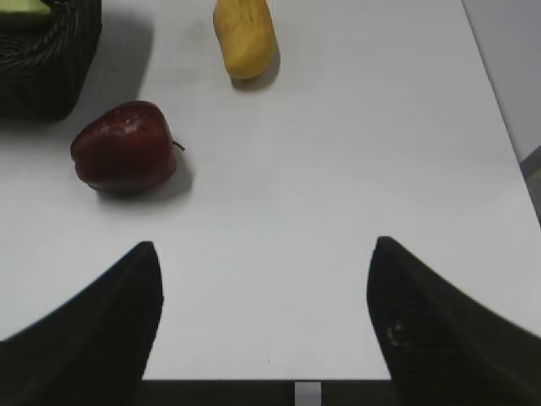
Question: Depth ordering question: the surface at <418, 36> in front of the surface at <390, 390> relative to the camera? Reply YES or NO.
Answer: NO

Question: The yellow-orange oval fruit — depth? Reply in plain English.
Answer: About 390 mm.

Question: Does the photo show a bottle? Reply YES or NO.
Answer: NO

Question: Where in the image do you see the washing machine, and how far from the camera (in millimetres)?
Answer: I don't see the washing machine anywhere in the frame.

Question: Give a pixel on the red apple, and its distance along the optical axis in millimetres.
Answer: <125, 146>, 308 mm

